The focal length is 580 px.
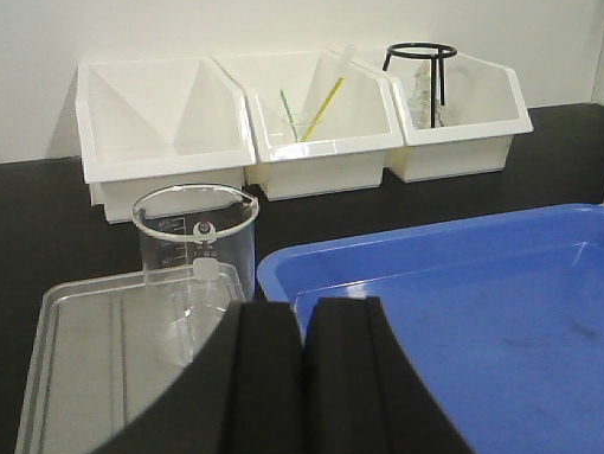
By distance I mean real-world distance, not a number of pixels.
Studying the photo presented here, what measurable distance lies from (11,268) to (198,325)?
0.215 meters

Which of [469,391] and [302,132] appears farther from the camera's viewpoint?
[302,132]

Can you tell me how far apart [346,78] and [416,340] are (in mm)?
378

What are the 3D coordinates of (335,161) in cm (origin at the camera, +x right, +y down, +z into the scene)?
(3.5, -6.7, 60.2)

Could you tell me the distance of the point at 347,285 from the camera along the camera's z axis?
1.502 feet

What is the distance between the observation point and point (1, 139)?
69.0 centimetres

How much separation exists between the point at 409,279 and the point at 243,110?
0.230 meters

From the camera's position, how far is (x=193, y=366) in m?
0.098

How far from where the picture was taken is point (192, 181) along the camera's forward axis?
0.554 meters

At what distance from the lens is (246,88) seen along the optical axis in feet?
1.901

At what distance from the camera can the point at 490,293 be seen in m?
0.454

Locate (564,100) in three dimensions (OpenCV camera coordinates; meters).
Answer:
(0.427, -0.206, 0.944)

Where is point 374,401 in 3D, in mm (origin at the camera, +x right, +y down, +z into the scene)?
(11, 27, 92)

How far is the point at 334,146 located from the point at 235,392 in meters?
0.499

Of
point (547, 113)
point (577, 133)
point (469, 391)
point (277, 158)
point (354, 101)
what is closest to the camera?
point (469, 391)

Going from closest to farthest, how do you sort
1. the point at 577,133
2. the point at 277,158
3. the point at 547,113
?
the point at 277,158 < the point at 577,133 < the point at 547,113

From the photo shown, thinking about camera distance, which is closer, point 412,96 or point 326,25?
point 412,96

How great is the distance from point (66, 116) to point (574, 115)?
0.728 m

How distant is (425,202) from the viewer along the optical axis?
0.606 meters

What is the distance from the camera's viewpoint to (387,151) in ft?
2.009

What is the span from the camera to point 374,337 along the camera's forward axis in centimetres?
11.1

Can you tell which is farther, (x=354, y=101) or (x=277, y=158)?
(x=354, y=101)

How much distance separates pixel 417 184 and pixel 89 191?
35.7 centimetres
